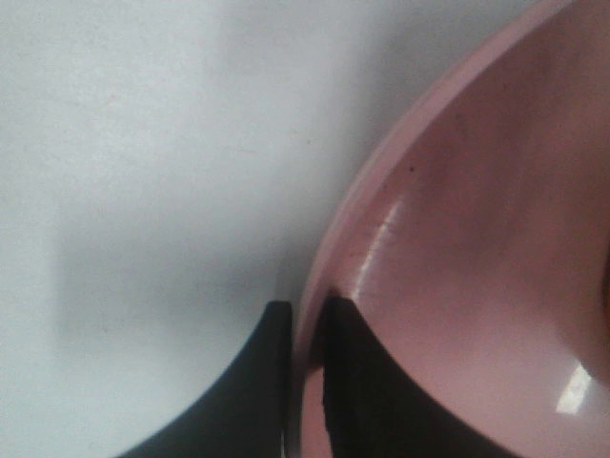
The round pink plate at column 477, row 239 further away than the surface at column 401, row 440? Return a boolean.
true

